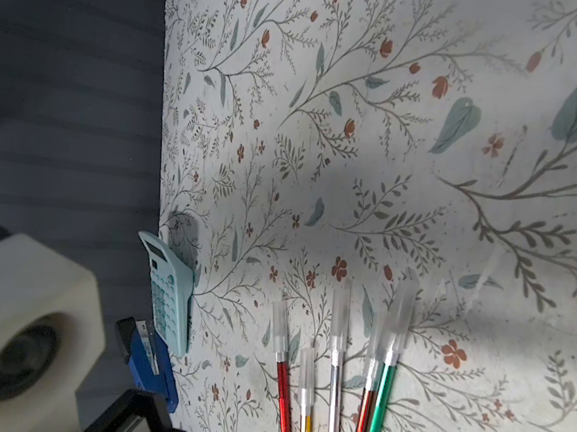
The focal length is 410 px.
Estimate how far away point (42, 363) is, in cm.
8.8
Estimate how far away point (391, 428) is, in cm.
25.3
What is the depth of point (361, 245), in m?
0.280
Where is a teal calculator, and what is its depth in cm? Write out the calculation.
Pixel: (170, 273)
Edges: (163, 241), (183, 355)
Size in pixels = √((183 − 163)² + (355 − 241)²) = 116 px
True size ≈ 14.4 cm
Depth = focal length × true size / size in pixels = 410 × 14.4 / 116 = 50.9 cm
